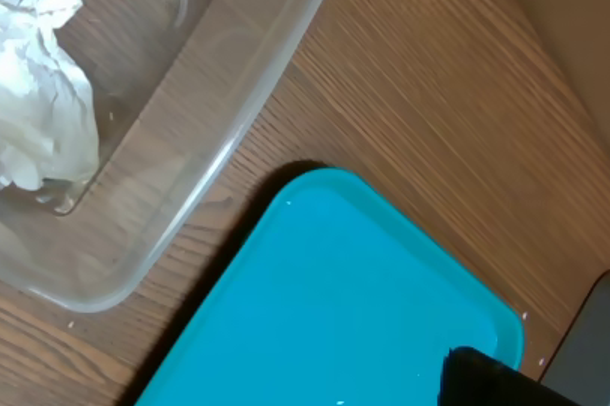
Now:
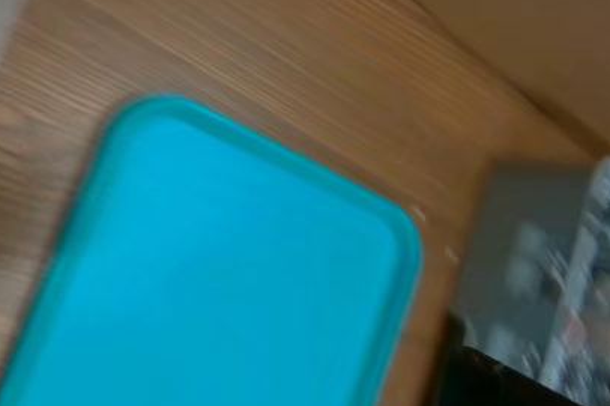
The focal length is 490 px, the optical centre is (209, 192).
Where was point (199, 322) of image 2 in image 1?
[302, 398]
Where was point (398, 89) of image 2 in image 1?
[542, 189]
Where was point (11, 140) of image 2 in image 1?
hidden
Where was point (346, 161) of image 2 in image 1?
[475, 255]
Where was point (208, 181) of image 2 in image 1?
[347, 258]
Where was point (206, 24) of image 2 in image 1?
[385, 94]
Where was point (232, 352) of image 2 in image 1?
out of view
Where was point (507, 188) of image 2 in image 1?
out of view
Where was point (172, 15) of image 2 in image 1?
[355, 79]
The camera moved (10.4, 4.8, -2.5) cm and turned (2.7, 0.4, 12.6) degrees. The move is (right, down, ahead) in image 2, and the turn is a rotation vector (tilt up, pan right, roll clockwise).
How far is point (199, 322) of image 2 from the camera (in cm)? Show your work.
Match in image 1: (302, 398)
Lens distortion: small
Corrected for the turn = (302, 398) rotated by (-2.7, -0.4, -12.6) degrees = (346, 400)
Shift in x = 346 - 199 = 147 px
Pixels from centre = 346 - 209 = 137 px
Depth = (focal length × move right - pixels from centre × move ahead) / shift = (490 × 10.4 - 137 × (-2.5)) / 147 = (5096 - (-342.5)) / 147 = 5438.5 / 147 = 37.0 cm
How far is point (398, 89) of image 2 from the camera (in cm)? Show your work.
Match in image 1: (542, 189)
Lens distortion: small
Corrected for the turn = (542, 189) rotated by (-2.7, -0.4, -12.6) degrees = (530, 140)
Shift in x = 530 - 398 = 132 px
Pixels from centre = 530 - 209 = 321 px
Depth = (focal length × move right - pixels from centre × move ahead) / shift = (490 × 10.4 - 321 × (-2.5)) / 132 = (5096 - (-802.5)) / 132 = 5898.5 / 132 = 44.7 cm
